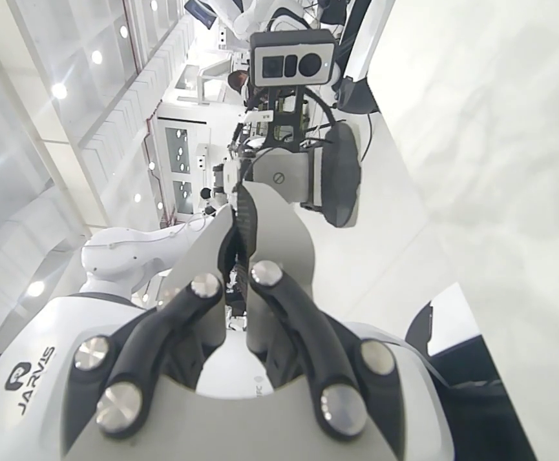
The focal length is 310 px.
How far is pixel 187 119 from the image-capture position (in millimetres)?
5511

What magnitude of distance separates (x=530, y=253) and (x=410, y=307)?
1480mm

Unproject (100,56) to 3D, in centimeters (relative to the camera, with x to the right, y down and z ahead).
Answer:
(-296.4, -291.8, 427.9)

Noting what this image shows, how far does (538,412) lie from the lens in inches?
7.97

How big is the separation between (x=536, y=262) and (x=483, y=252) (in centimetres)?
3.9

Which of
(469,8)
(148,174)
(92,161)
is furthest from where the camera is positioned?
(148,174)

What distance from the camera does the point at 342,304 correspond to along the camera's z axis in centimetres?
235.8

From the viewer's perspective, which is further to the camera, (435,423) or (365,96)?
(365,96)

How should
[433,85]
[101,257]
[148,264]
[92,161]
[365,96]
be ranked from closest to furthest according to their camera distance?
[433,85] < [101,257] < [148,264] < [365,96] < [92,161]

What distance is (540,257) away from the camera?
0.207 meters

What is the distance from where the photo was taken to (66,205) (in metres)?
4.400

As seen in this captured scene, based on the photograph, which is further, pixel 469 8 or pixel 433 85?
pixel 433 85

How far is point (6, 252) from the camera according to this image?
359.7cm

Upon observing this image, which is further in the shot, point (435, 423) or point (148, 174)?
point (148, 174)

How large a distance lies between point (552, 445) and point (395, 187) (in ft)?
5.634

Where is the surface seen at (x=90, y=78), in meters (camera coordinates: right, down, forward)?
(-3.077, -2.501, 4.201)

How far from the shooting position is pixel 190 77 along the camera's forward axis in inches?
222.81

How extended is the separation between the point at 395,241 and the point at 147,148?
18.150ft

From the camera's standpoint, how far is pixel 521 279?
21.7 centimetres

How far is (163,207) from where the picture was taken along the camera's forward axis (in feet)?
20.335

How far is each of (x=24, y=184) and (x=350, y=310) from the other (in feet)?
15.249

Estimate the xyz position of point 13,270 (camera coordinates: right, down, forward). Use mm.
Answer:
(-3868, 597, 3790)

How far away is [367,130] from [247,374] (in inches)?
83.00
